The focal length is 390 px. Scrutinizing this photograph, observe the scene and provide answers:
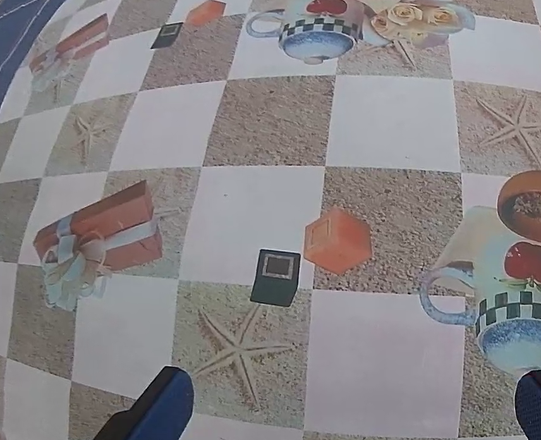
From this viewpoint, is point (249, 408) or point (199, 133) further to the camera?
point (199, 133)

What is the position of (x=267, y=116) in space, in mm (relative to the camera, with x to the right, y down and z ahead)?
(-3, -56, 207)

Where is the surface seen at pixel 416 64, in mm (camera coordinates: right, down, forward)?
(79, -90, 198)

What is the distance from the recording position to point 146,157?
0.218 metres

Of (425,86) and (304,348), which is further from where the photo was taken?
(425,86)

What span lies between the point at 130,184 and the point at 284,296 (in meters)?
0.112

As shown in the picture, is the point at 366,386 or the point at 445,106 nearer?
the point at 366,386

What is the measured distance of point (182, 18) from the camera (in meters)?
0.260

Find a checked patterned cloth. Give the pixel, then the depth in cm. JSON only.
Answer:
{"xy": [375, 138], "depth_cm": 18.6}

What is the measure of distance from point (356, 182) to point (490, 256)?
0.234 feet

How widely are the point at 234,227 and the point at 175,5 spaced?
203 mm

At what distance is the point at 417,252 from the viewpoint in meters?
0.159

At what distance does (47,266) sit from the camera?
211 millimetres

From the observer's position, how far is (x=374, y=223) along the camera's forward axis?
0.169 meters

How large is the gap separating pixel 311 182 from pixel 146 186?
93mm

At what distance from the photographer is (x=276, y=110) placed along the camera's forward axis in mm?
207

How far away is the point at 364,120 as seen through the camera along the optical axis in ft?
0.628

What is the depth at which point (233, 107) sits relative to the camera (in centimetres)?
21.5
